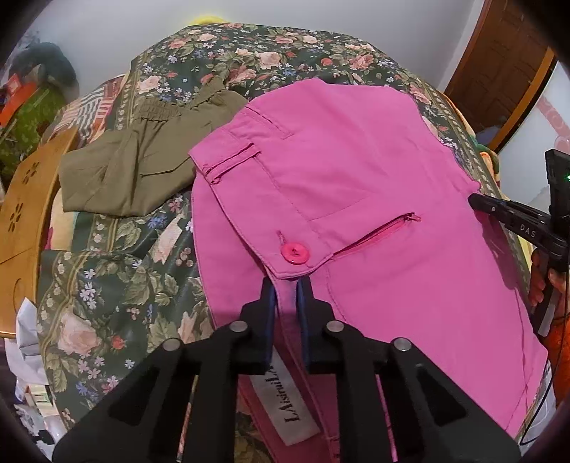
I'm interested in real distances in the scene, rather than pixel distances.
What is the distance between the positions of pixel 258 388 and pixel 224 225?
102 millimetres

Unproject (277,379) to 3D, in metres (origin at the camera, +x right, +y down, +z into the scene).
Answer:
(-0.004, 0.077, 0.093)

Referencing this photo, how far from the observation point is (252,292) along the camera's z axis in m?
0.123

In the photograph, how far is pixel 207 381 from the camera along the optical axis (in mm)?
50

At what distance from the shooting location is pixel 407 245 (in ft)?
0.494

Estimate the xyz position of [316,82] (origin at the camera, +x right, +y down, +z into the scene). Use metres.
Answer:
(0.034, -0.165, 0.206)

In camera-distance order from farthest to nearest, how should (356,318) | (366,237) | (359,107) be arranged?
1. (359,107)
2. (366,237)
3. (356,318)

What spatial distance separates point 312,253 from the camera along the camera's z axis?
13.0 cm

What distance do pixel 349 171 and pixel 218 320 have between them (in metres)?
0.148

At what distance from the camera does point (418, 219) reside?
6.43 inches

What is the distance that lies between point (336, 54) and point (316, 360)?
545 mm

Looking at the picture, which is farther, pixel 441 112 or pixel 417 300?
pixel 441 112

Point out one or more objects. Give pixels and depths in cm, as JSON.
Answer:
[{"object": "folded olive garment", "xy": [135, 167], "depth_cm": 24.7}, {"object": "white brand label", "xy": [285, 406], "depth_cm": 8.6}, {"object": "pink button", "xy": [295, 252], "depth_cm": 12.7}]

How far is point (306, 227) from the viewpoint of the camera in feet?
0.461

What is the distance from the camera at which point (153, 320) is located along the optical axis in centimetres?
13.3

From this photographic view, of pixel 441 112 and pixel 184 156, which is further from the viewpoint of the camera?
pixel 441 112

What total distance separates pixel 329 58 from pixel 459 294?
49.3 cm

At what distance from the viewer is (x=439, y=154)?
218 millimetres
